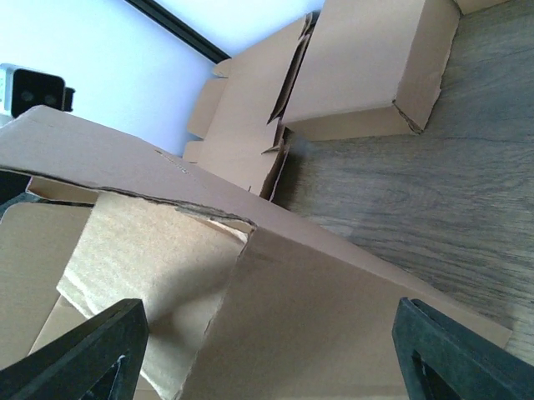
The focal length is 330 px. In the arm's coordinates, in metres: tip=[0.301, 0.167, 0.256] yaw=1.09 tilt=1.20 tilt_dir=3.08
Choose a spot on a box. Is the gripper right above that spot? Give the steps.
Box: at (268, 307)
Going straight down, the gripper lands at: (516, 374)
Error right in the image: about -0.006 m
Error up in the image: about 0.005 m
Image right, in the arm's axes = (cos(yaw), sin(yaw)) = (cos(1.09), sin(1.09)) = (0.462, 0.887)
Image up, in the arm's axes = (-sin(yaw), cos(yaw)) = (-0.887, 0.462)
Move = error right * image right + error up * image up = -0.006 * (0.462, 0.887) + 0.005 * (-0.887, 0.462) = (-0.007, -0.003) m
Target = tip + move = (0.301, 0.167) + (-0.007, -0.003) = (0.294, 0.164) m
Distance to move = sqrt((-0.007)^2 + (-0.003)^2) = 0.008 m
Lined up (within 0.02 m)? 0.008 < 0.02, so yes
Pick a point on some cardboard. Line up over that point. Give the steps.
Cardboard: at (368, 81)
Going straight down, the gripper lands at: (516, 374)
Error right in the image: about -0.022 m
Error up in the image: about 0.289 m
Image right, in the arm's axes = (cos(yaw), sin(yaw)) = (cos(1.09), sin(1.09)) = (0.462, 0.887)
Image up, in the arm's axes = (-sin(yaw), cos(yaw)) = (-0.887, 0.462)
Move = error right * image right + error up * image up = -0.022 * (0.462, 0.887) + 0.289 * (-0.887, 0.462) = (-0.267, 0.114) m
Target = tip + move = (0.301, 0.167) + (-0.267, 0.114) = (0.034, 0.281) m
Distance to move = sqrt((-0.267)^2 + 0.114^2) = 0.290 m
Lined up already (within 0.02 m)? 0.290 >= 0.02, so no
